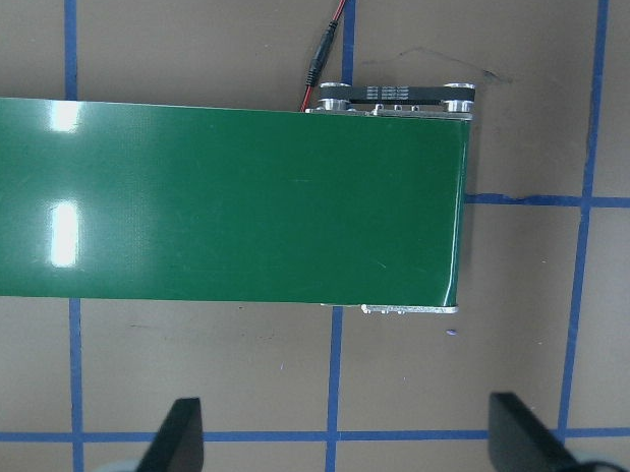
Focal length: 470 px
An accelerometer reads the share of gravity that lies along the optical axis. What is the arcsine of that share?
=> About 81°
